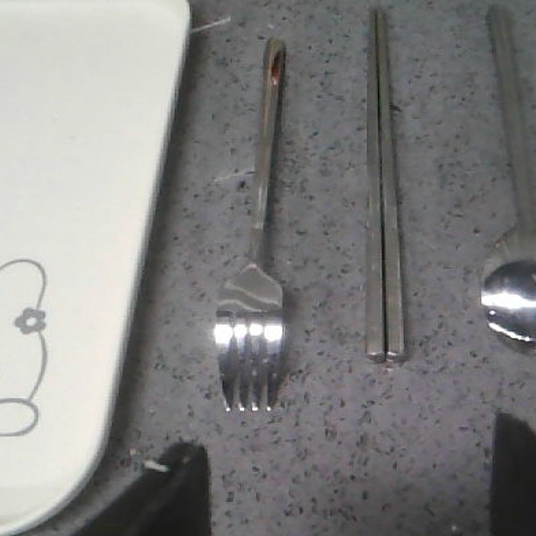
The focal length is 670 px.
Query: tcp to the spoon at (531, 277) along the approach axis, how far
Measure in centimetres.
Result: 14.3 cm
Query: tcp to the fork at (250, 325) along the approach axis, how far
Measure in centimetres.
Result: 12.4 cm
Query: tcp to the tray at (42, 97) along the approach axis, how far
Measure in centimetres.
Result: 22.4 cm
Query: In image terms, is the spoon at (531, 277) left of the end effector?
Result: nope
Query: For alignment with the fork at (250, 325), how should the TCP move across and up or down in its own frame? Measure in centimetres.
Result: left: 3.6 cm / down: 2.1 cm
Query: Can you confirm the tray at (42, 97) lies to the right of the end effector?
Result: nope
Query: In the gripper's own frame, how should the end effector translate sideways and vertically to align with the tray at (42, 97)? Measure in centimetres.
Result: left: 14.1 cm / up: 5.0 cm
